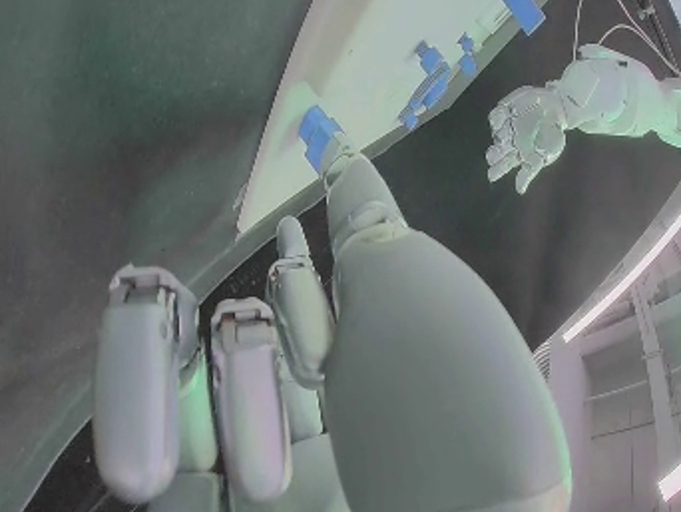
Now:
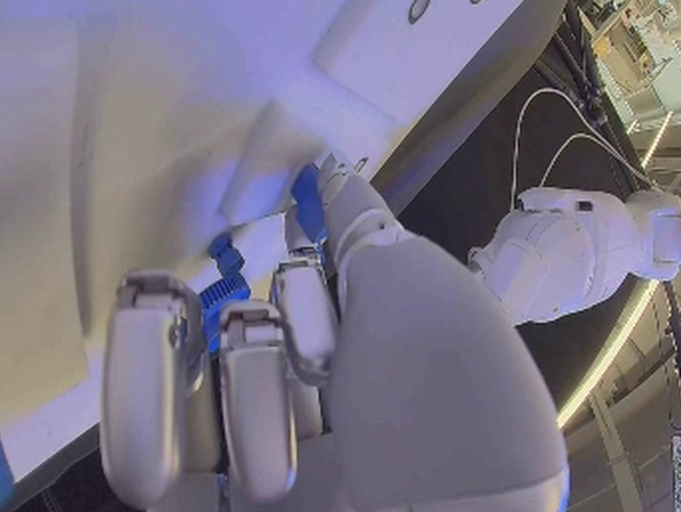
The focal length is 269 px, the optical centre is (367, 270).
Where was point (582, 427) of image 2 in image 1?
[622, 321]
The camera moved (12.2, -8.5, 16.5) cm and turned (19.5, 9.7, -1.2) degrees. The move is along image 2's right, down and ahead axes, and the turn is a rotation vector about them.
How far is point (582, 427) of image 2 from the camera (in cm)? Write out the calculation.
Same point in image 1: (622, 321)
Lens distortion: too large to triangulate
Estimated depth ≈ 203.1 cm
